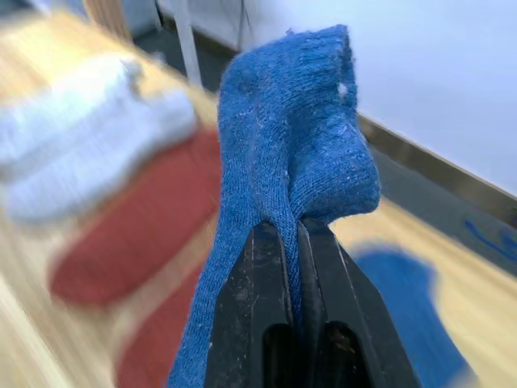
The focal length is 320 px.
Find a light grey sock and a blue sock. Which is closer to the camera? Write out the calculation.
Light grey sock: at (77, 179), depth ≈ 28.1 cm
Blue sock: at (296, 159), depth ≈ 10.9 cm
Compare the depths: 10.9 < 28.1
Closer to the camera: blue sock
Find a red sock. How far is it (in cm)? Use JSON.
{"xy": [148, 225], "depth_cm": 26.1}
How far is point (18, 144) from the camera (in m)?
0.299
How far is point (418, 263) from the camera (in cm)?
23.3
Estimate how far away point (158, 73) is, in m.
0.380
